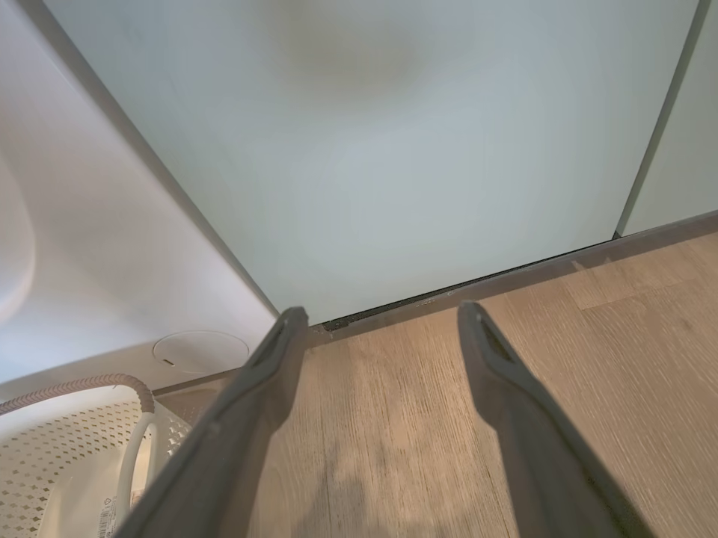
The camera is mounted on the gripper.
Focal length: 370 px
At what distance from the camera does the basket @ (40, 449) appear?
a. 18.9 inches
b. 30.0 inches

a

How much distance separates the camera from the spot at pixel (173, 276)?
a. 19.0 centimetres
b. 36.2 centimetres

b

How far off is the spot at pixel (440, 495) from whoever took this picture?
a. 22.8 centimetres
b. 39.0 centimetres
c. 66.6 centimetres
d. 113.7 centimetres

b

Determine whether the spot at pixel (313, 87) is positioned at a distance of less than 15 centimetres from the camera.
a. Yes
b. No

b

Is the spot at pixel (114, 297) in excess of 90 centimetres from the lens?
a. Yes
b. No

b

